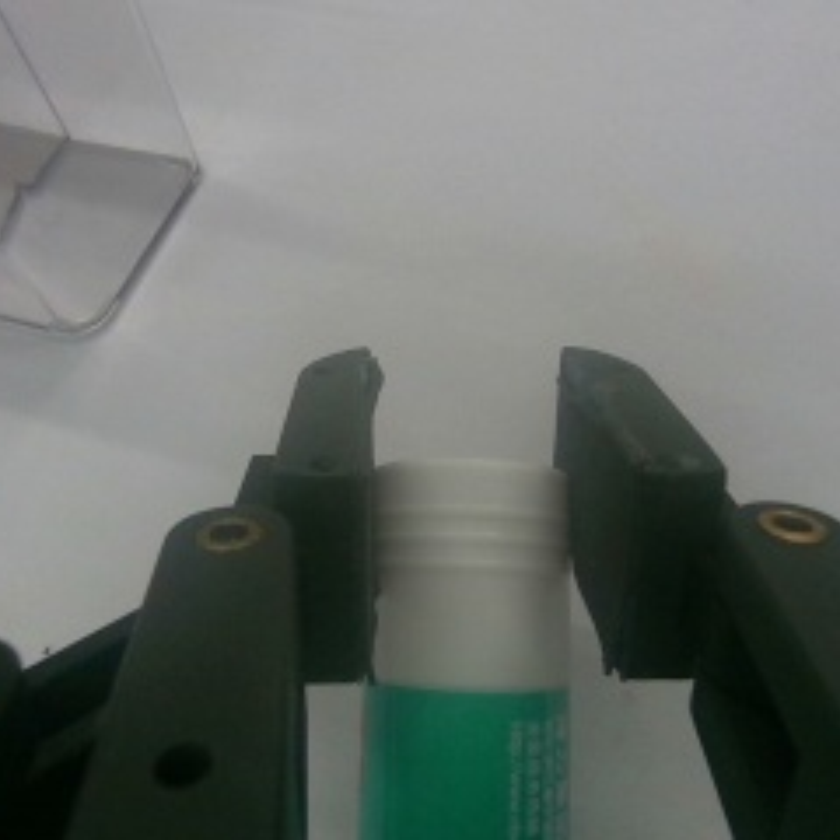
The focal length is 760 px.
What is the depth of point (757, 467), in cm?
14.4
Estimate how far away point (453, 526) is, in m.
0.089
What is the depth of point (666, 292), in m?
0.166
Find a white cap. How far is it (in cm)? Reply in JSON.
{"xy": [470, 516], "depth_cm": 9.0}
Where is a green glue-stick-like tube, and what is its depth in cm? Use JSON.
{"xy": [467, 691], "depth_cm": 8.5}
